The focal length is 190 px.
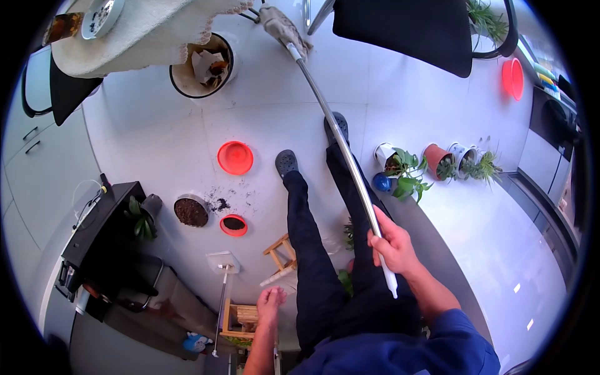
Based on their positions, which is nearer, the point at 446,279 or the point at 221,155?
the point at 446,279

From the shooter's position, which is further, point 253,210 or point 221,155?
point 253,210

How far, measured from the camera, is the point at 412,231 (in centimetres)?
77.9

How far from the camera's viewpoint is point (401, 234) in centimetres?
31.5

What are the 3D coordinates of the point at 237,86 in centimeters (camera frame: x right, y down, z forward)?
(-25.3, -42.8, 74.3)

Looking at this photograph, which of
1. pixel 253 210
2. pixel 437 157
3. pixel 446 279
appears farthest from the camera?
pixel 253 210

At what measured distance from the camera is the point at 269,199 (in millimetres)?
1073

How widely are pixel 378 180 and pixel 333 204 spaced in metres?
0.298

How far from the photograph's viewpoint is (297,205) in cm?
78.8

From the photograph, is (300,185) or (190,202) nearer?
(300,185)

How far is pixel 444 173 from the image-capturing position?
0.807 metres

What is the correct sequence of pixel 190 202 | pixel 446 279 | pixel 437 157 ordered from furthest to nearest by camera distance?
pixel 190 202
pixel 437 157
pixel 446 279

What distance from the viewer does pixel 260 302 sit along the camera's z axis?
47.3 cm

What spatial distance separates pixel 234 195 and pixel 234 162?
0.229m

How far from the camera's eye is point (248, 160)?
883mm

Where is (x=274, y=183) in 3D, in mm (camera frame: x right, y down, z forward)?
(-105, -2, 1009)

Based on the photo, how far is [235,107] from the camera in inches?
31.34

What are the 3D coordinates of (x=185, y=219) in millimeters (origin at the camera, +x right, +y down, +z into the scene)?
(-636, 211, 982)

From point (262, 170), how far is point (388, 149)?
0.632 m

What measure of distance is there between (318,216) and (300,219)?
416 millimetres

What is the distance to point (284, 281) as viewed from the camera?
1.064 metres

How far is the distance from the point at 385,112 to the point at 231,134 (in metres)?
0.760

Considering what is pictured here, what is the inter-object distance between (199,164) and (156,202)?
1.349 feet
